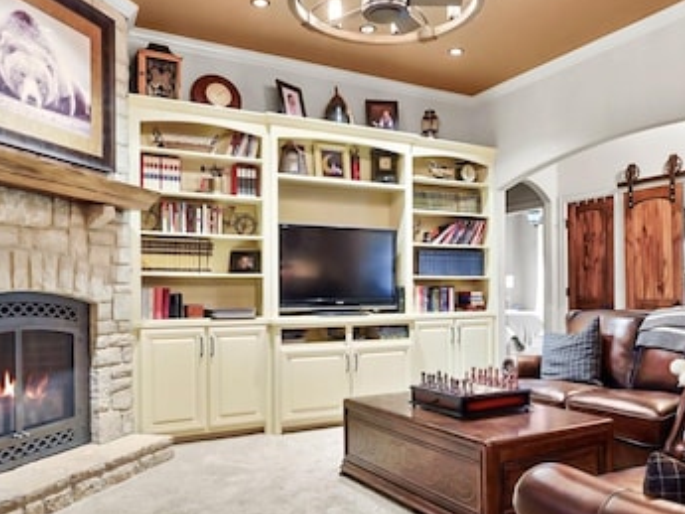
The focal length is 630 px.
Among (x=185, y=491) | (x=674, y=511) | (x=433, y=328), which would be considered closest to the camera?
(x=674, y=511)

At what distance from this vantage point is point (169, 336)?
14.6ft

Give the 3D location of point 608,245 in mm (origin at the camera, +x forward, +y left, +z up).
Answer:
(6717, -2900, 125)

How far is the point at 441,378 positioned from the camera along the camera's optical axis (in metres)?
3.36

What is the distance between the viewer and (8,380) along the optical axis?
348 centimetres

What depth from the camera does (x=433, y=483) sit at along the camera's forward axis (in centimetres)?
282

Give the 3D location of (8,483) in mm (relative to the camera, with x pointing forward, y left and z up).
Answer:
(3115, 1607, -1104)

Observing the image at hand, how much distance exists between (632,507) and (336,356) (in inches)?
148

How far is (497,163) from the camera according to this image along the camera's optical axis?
5.96 m

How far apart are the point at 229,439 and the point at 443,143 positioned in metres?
3.09

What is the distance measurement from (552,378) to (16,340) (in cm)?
323

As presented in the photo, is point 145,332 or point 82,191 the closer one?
point 82,191

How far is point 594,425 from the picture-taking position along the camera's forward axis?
8.99 feet

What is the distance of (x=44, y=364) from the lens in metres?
3.72

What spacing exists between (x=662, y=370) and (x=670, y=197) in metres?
3.20

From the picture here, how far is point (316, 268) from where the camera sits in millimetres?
5094

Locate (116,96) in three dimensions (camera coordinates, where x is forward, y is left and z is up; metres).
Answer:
(4.27, 1.42, 1.00)

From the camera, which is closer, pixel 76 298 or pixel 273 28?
pixel 76 298

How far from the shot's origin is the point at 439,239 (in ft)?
19.0

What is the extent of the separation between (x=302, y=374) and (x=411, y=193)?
1.88 metres

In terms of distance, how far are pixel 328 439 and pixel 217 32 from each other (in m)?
3.06

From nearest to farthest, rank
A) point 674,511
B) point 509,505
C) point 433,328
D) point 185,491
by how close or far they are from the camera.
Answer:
1. point 674,511
2. point 509,505
3. point 185,491
4. point 433,328

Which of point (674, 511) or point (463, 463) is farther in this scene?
point (463, 463)
